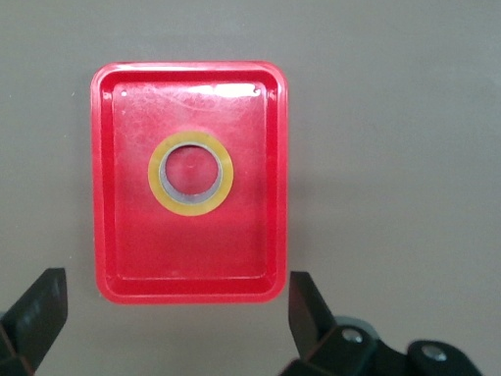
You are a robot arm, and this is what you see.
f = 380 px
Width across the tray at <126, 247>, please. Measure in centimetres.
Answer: 26.4 centimetres
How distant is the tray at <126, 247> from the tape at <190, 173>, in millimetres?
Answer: 143 millimetres
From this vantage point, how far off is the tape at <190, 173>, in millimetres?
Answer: 545 millimetres
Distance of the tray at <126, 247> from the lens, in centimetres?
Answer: 55.0 centimetres
